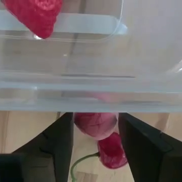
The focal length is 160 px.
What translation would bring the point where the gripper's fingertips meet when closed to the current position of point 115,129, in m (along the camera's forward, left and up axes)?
(0.017, -0.012, -0.011)

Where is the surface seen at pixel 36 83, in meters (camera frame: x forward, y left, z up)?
(0.113, 0.038, 0.005)

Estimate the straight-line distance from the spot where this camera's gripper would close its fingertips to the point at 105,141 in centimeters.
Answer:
2.2

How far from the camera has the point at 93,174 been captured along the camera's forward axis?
13.7cm

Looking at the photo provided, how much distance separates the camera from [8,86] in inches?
4.34

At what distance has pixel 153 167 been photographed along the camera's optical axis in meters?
0.068

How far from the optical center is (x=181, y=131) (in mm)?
139

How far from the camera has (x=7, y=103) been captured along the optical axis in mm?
114

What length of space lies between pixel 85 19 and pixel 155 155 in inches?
3.52

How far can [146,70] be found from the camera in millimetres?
121

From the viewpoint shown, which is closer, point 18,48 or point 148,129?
point 148,129

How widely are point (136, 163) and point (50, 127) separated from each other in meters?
0.046

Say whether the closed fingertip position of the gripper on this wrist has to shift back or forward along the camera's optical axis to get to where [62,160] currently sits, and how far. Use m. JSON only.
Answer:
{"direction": "back", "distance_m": 0.041}

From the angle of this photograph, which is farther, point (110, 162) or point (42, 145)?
point (110, 162)

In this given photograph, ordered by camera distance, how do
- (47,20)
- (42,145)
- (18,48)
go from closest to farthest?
(42,145)
(47,20)
(18,48)

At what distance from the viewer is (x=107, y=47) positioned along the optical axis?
4.54 inches

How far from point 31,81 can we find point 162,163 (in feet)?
0.297

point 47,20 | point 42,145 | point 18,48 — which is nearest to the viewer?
point 42,145

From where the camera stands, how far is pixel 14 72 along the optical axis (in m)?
0.110

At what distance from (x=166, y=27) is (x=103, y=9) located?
4.6cm

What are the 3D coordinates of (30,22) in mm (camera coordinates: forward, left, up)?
(85, 32, 36)

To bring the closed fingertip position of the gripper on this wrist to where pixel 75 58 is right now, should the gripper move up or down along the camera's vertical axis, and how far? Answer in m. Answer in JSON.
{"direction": "up", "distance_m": 0.041}

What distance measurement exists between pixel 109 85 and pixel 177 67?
52 millimetres

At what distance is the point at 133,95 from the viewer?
0.123 metres

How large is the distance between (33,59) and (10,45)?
0.017 m

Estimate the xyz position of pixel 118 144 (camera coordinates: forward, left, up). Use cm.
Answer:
(11.8, -1.9, -3.8)
